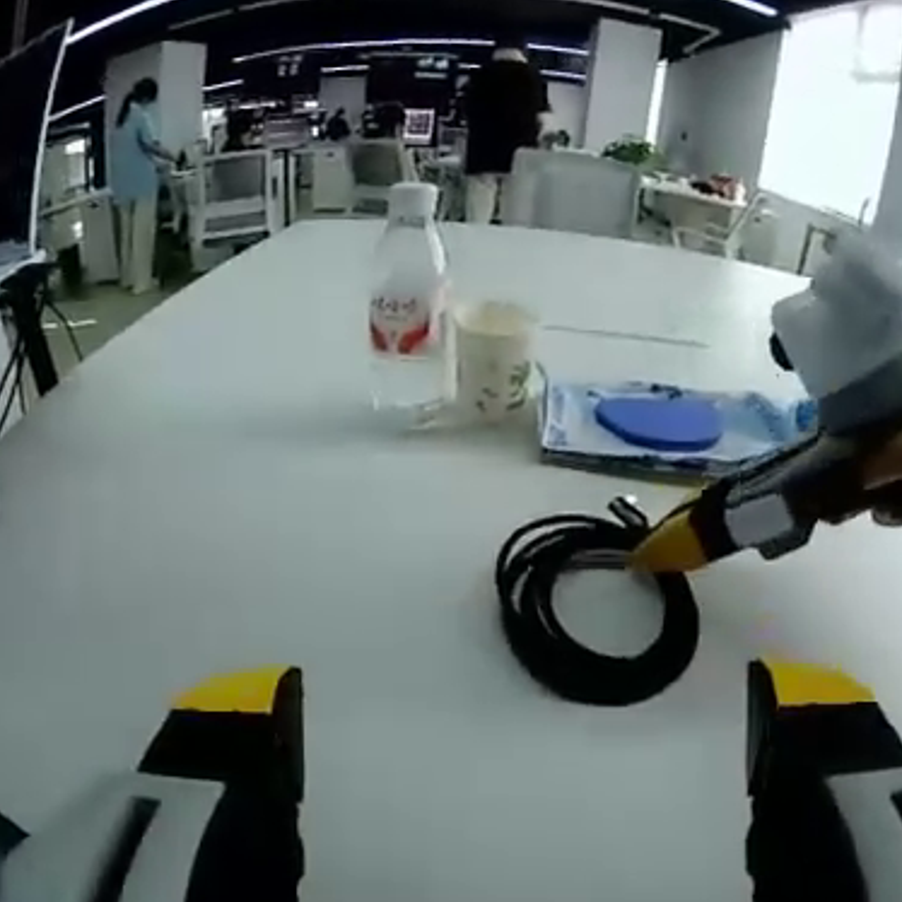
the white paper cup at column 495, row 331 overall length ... 9.3 cm
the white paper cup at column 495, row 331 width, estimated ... 5.3 cm
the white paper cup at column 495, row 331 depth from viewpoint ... 37.1 cm
